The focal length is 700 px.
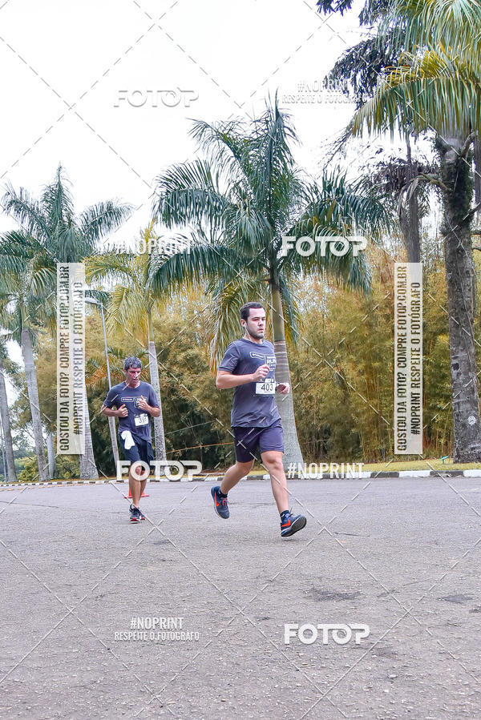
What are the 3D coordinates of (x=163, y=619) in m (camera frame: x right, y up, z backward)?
(-0.38, -1.27, -3.42)

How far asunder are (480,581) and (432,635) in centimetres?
105

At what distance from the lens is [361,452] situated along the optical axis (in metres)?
23.7

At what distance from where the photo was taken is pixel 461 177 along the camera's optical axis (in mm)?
14742

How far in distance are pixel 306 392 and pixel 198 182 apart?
9360 mm

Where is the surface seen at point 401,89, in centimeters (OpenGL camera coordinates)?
(282, 475, -1228)

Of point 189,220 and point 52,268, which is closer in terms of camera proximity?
point 189,220

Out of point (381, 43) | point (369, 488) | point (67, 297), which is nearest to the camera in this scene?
point (369, 488)

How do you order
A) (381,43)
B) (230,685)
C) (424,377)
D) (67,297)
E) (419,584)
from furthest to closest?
1. (67,297)
2. (424,377)
3. (381,43)
4. (419,584)
5. (230,685)

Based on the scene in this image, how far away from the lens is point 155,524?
722cm

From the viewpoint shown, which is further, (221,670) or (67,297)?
(67,297)

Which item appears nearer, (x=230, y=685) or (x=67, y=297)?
(x=230, y=685)

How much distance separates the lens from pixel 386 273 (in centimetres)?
2200

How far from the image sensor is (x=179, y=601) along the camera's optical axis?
3.77 m

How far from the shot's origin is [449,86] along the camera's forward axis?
39.8 ft

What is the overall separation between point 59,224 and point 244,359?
72.9 feet

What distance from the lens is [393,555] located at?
15.9 ft

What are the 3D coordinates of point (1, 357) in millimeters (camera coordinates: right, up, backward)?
(-15224, 153, -44531)

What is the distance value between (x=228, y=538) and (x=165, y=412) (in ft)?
85.7

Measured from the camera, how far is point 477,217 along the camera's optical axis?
2119 cm

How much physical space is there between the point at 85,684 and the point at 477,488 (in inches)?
306

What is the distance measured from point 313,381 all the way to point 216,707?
857 inches

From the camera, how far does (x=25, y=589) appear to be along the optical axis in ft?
14.3
